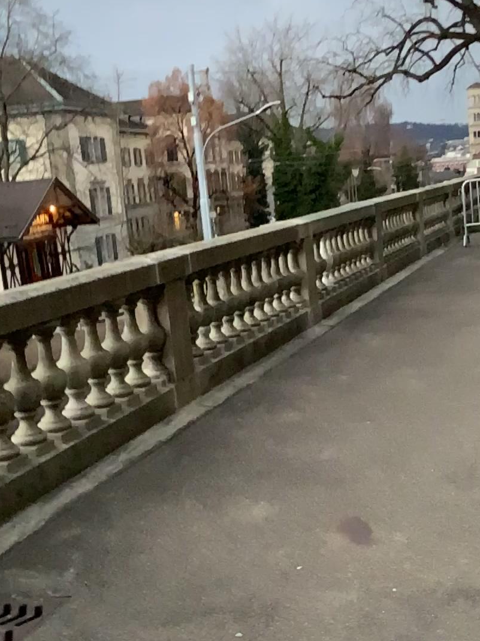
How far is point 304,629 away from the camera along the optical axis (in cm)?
318

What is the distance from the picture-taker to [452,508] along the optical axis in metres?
4.11

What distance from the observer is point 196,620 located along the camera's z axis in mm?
3358

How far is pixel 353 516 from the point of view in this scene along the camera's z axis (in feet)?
13.5

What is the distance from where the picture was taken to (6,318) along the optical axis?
4.93 meters

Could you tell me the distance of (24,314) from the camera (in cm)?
501

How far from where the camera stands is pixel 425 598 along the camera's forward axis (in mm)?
3292

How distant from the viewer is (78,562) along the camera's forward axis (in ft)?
13.4
